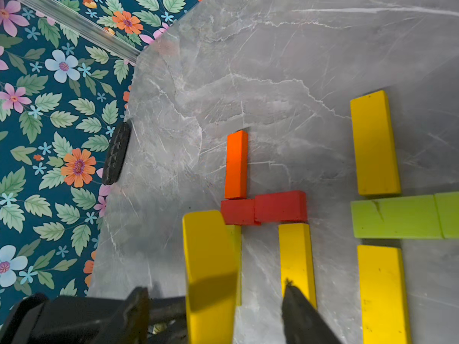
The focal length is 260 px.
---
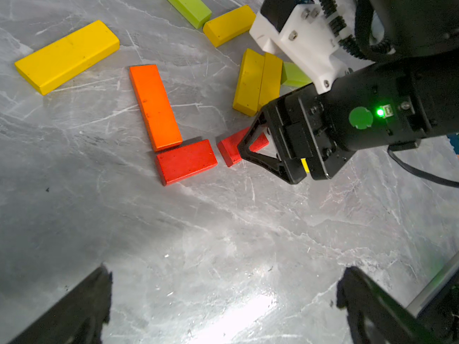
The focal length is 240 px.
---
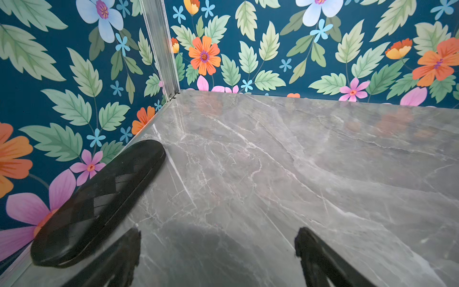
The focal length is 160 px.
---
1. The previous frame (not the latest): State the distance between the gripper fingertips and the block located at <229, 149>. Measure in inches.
The gap is 7.2 inches.
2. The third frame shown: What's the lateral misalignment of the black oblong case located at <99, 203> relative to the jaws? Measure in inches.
For the black oblong case located at <99, 203>: 5.1 inches left.
